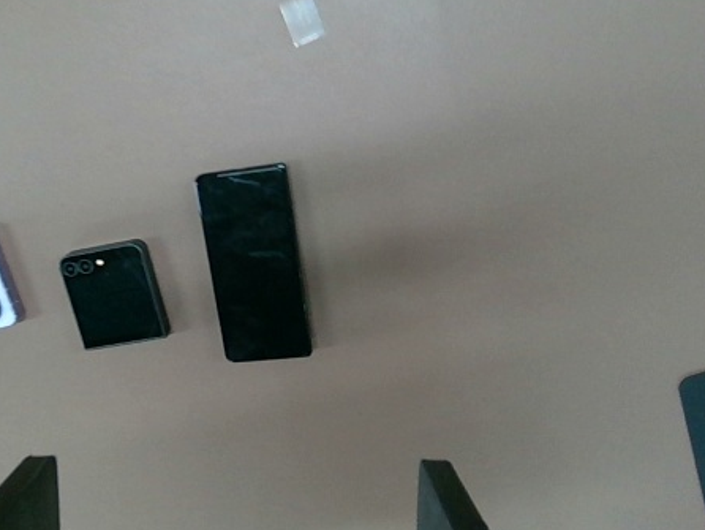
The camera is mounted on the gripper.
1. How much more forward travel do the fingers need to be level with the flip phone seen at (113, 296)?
The flip phone seen at (113, 296): 0.329 m.
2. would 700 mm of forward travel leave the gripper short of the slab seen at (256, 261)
No
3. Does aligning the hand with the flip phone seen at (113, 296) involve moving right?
No
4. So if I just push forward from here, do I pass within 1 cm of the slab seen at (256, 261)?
No
